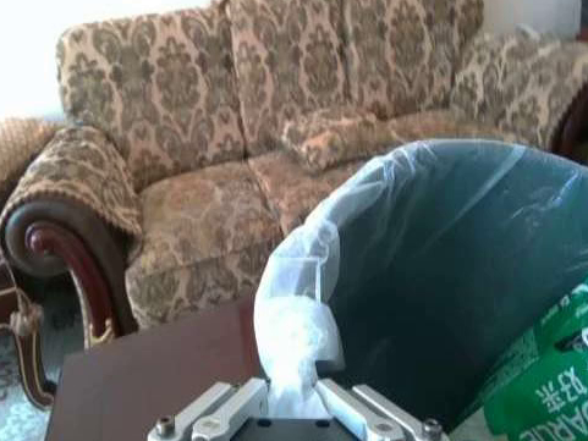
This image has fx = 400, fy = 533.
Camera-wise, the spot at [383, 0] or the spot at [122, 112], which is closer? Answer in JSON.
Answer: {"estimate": "spot at [122, 112]"}
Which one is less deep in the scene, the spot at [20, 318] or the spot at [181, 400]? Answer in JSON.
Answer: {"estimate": "spot at [181, 400]"}
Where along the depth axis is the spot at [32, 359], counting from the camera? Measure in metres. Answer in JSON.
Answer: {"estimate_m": 1.34}
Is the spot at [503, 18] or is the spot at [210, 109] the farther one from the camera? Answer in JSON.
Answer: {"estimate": "spot at [503, 18]"}
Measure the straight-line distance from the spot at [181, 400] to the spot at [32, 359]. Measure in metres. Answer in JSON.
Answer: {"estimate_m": 0.96}
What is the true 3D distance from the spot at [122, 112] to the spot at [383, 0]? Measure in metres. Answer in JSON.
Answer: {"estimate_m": 1.26}
